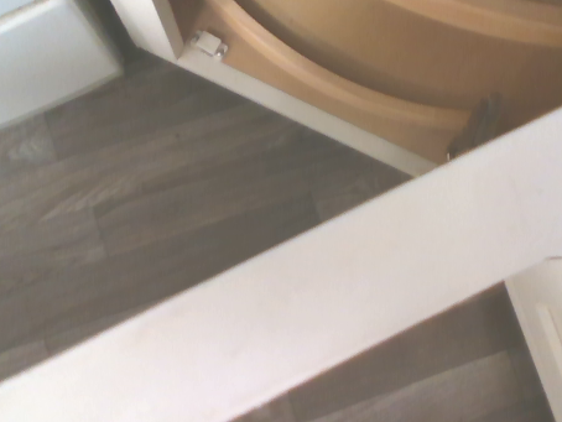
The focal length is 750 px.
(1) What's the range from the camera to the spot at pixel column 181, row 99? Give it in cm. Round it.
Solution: approximately 93 cm
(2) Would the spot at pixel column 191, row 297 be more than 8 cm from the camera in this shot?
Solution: yes
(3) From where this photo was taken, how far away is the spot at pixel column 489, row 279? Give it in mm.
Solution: approximately 111 mm
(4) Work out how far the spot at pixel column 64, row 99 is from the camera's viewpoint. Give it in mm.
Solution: approximately 842 mm
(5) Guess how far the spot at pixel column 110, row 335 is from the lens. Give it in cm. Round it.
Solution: approximately 11 cm
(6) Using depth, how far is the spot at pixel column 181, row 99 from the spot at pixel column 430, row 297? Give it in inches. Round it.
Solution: approximately 33 in
